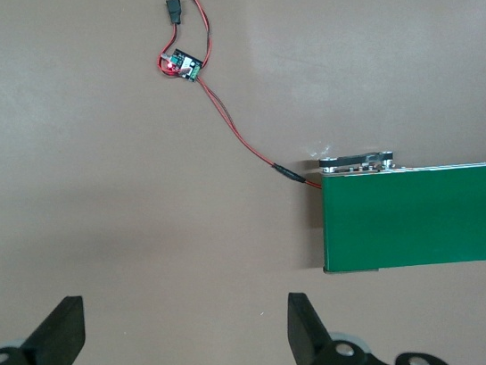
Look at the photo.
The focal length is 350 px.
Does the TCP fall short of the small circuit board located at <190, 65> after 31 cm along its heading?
yes
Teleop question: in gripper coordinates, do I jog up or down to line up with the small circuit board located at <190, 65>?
up
